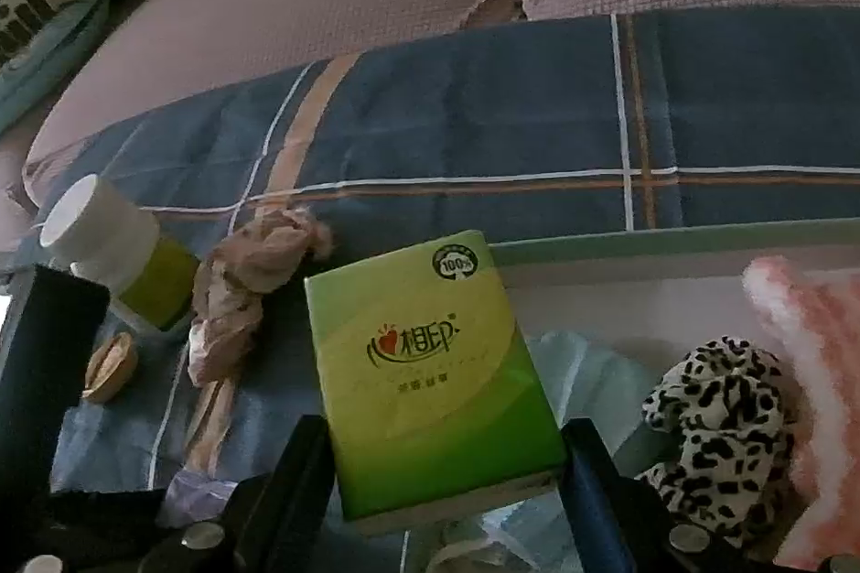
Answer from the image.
1. Viewing this photo on a small screen that starts at the top and scrolls down, which of the green tissue pack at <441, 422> or the bottle at <116, 244> comes into view last?
[A] the bottle
[B] the green tissue pack
[B] the green tissue pack
2. Explaining to a person looking back at the camera: is the green tissue pack on their left or right relative to the bottle at <116, 244>?
[A] right
[B] left
[B] left
3. If you cropped inward from the right edge of this photo, which would be cut off first, the green tissue pack or the bottle at <116, 244>?
[A] the bottle
[B] the green tissue pack
[B] the green tissue pack
4. In top-left-origin pixel coordinates, is the y of the bottle at <116, 244> minus the y of the green tissue pack negative or positive?
[A] positive
[B] negative
[B] negative
5. Does `assert z(the green tissue pack) <= z(the bottle at <116, 244>)` pass, with z the distance along the camera's optical axis?
[A] yes
[B] no
[A] yes
6. Moving at the same steady speed straight from the camera, which could the gripper reach first, the bottle at <116, 244> or the green tissue pack?
[A] the green tissue pack
[B] the bottle
[A] the green tissue pack
